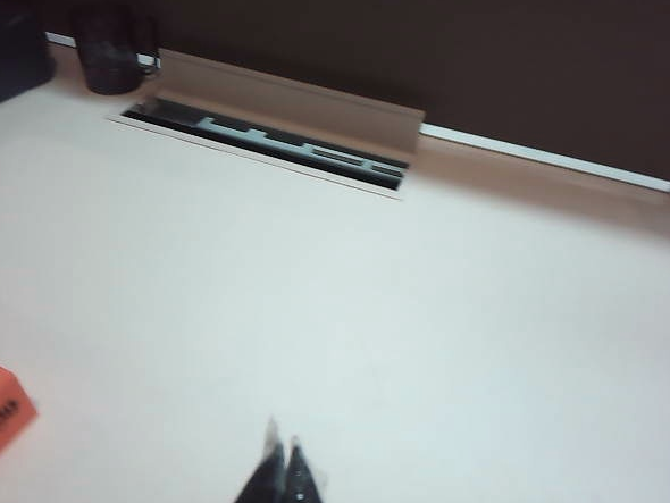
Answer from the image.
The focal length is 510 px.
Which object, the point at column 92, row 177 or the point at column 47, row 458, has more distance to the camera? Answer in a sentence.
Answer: Out of the point at column 92, row 177 and the point at column 47, row 458, the one further from the camera is the point at column 92, row 177.
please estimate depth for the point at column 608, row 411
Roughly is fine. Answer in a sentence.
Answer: The point at column 608, row 411 is at a depth of 40 centimeters.
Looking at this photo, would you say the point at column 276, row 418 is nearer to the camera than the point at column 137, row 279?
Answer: Yes.
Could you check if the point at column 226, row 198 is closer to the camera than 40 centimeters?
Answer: No.
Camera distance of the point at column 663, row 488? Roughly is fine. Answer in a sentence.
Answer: The range from the camera to the point at column 663, row 488 is 36 centimeters.
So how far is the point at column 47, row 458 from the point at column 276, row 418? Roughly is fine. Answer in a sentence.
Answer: The 3D distance between the point at column 47, row 458 and the point at column 276, row 418 comes to 15 centimeters.
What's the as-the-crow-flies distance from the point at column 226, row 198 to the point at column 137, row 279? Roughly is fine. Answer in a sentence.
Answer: The vector from the point at column 226, row 198 to the point at column 137, row 279 has a length of 14 centimeters.
